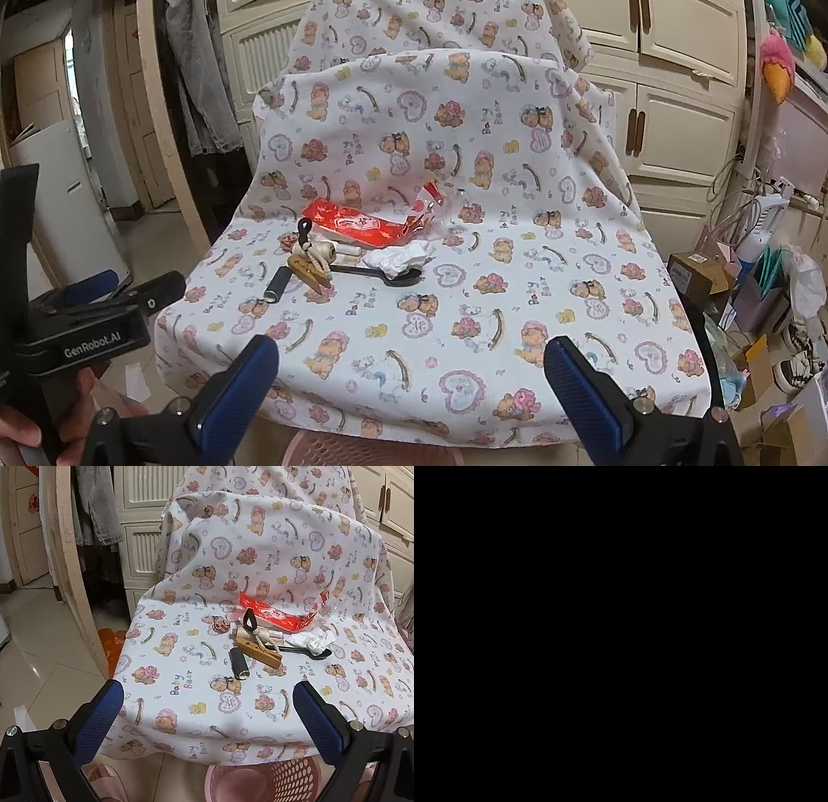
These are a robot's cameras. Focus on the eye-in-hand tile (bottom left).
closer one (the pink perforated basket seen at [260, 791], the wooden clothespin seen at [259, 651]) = The wooden clothespin.
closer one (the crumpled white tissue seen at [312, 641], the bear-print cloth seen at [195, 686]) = The bear-print cloth.
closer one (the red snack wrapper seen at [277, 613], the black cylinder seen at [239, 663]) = The black cylinder.
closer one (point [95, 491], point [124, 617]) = Point [95, 491].
